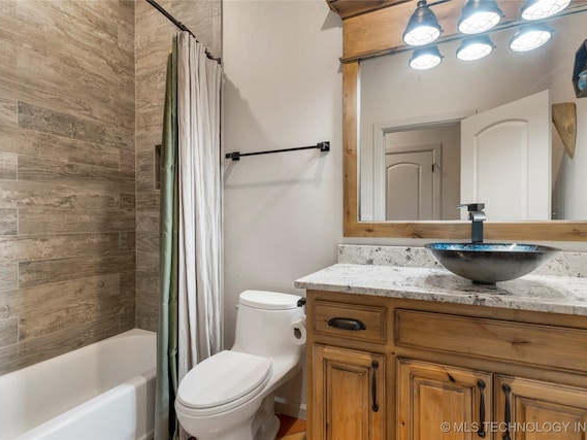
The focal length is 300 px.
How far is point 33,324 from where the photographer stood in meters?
1.71

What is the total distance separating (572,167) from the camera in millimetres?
1219

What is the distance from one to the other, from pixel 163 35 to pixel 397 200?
6.67ft

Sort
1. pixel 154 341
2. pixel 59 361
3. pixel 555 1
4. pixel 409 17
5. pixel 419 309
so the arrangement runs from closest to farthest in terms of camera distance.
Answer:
pixel 419 309 → pixel 555 1 → pixel 409 17 → pixel 59 361 → pixel 154 341

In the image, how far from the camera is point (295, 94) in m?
1.73

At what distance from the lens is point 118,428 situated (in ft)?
4.53

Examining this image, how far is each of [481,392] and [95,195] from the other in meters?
2.30

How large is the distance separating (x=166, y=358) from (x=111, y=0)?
2410 millimetres

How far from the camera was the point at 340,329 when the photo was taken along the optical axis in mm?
1075

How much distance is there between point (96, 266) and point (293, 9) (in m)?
2.04

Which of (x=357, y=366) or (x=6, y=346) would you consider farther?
(x=6, y=346)

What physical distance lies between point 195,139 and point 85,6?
1.32m

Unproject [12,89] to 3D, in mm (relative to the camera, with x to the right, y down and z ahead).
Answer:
(-1490, -697, 1617)

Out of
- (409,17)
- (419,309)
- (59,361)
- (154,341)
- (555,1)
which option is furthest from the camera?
(154,341)

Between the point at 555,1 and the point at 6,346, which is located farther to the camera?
the point at 6,346

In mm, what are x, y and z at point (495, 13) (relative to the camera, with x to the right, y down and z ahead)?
(834, -851, 1215)

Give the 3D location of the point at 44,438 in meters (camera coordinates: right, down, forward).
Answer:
(-0.92, 0.81, 1.12)

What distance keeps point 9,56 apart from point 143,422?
6.65ft

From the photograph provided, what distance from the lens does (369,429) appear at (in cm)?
103

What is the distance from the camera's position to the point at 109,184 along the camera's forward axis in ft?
6.93

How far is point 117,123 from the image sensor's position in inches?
85.1

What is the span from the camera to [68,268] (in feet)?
6.14
